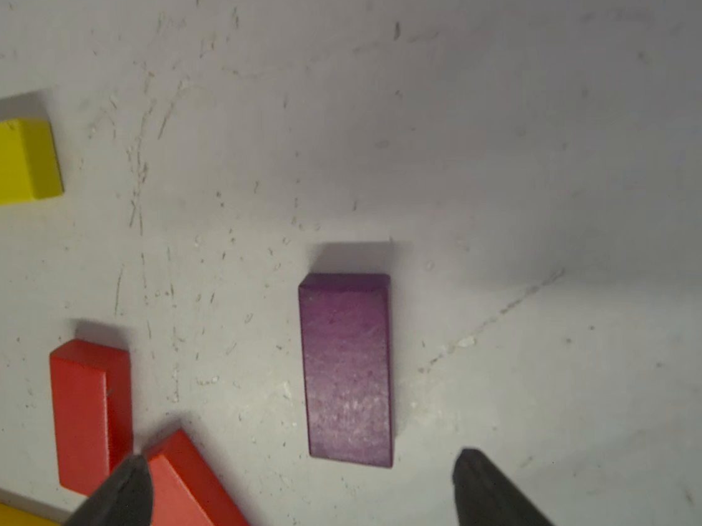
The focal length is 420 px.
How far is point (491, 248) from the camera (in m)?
0.130
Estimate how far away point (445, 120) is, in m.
0.127
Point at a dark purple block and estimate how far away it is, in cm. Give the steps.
Location: (346, 369)
Edge pixels: (303, 370), (391, 369)
Span in pixels = √((391 − 303)² + (370 − 369)²) = 88 px
Actual span ≈ 2.9 cm
Distance = focal length × actual span ÷ span in pixels = 420 × 2.9 ÷ 88 = 13.8 cm
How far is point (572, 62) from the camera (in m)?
0.116
